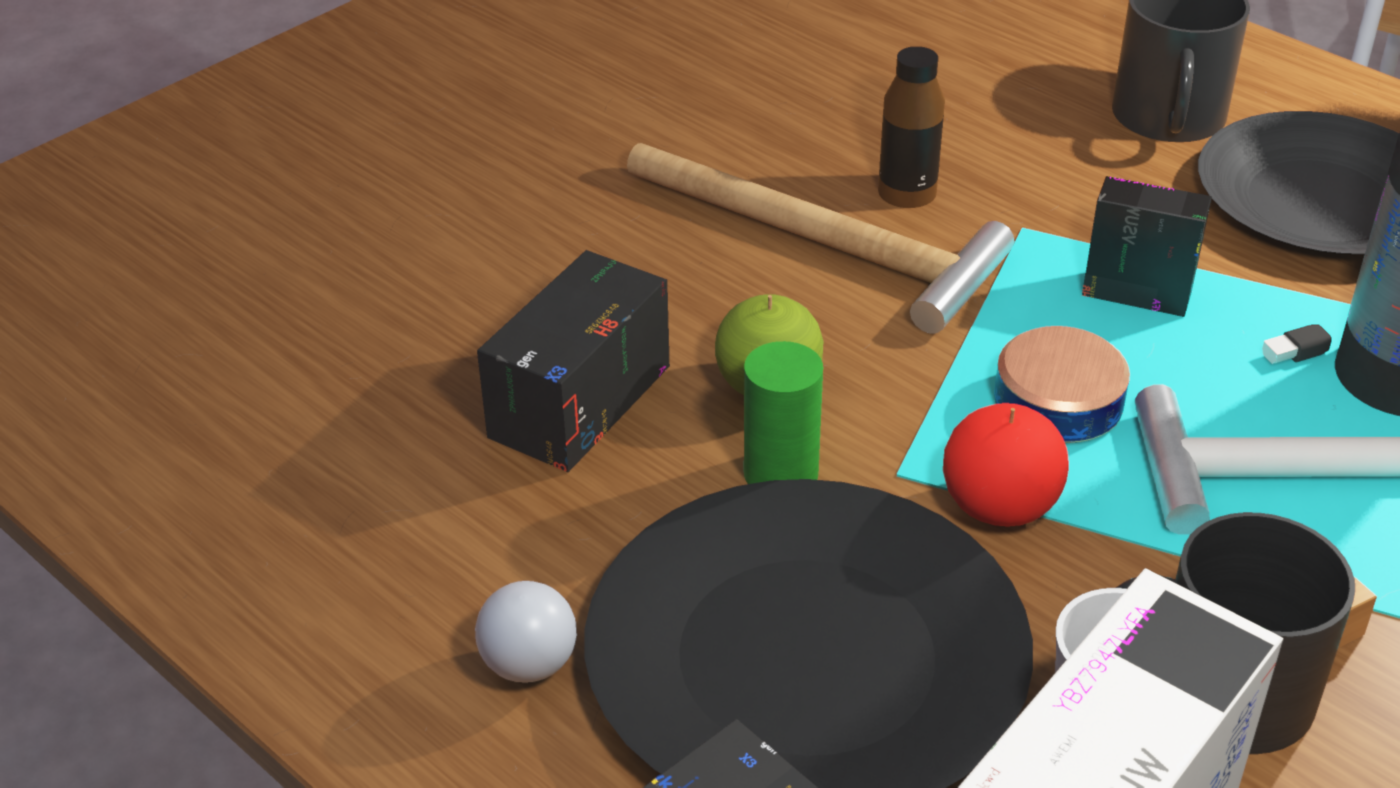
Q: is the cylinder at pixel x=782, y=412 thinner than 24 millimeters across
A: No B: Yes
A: A: No
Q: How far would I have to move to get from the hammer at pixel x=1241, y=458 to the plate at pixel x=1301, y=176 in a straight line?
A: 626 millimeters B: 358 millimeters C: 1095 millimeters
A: B: 358 millimeters
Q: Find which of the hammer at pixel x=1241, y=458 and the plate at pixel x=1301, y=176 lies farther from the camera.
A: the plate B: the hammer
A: A: the plate
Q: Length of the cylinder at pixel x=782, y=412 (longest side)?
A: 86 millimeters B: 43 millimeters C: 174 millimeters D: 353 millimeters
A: A: 86 millimeters
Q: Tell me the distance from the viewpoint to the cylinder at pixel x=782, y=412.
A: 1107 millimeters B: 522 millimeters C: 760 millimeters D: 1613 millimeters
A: A: 1107 millimeters
